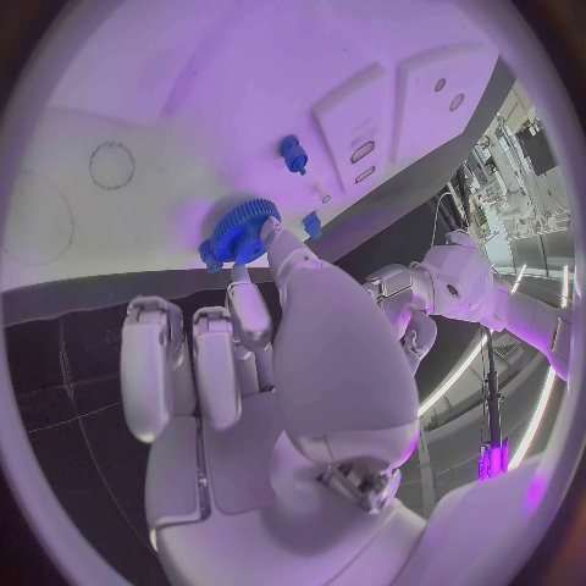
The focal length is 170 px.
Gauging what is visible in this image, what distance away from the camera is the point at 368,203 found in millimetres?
246

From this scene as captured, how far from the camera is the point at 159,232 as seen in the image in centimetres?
9.5

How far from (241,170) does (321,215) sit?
0.471 feet

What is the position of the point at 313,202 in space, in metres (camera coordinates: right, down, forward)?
(0.029, -0.081, 0.173)

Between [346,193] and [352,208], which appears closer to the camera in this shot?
[346,193]

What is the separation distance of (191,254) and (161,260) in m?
0.03

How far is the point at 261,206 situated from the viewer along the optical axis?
4.73 inches

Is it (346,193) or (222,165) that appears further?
(346,193)

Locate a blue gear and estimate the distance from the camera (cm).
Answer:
(238, 233), 12.2 cm

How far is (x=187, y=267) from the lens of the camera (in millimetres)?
159

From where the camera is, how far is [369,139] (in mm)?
104

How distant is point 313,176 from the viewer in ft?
0.43

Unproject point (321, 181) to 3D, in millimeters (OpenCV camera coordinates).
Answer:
(33, -86, 143)

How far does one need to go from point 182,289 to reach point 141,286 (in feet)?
0.22

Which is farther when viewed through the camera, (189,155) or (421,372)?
(421,372)

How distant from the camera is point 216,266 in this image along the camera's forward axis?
14.4 cm

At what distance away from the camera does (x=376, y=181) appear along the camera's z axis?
7.05 inches
